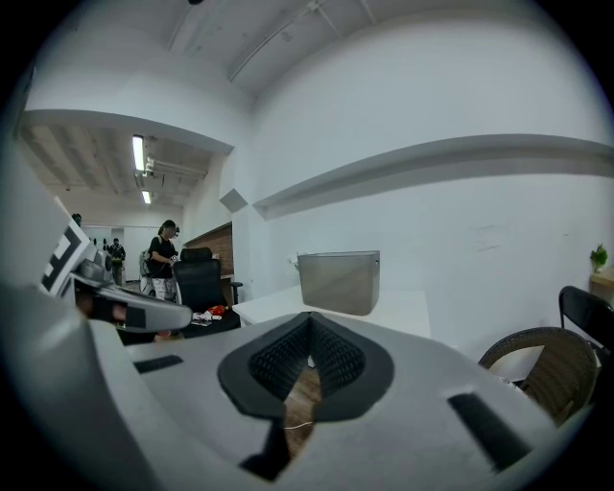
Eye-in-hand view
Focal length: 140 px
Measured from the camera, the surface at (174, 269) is 116.0cm away.
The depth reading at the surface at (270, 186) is 116.1cm.
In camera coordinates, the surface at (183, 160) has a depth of 256.0cm.
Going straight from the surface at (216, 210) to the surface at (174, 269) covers 125.3cm.
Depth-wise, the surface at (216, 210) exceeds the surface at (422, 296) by 154.0cm.
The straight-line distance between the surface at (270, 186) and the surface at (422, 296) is 128.9cm.
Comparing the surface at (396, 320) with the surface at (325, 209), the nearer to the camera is the surface at (396, 320).
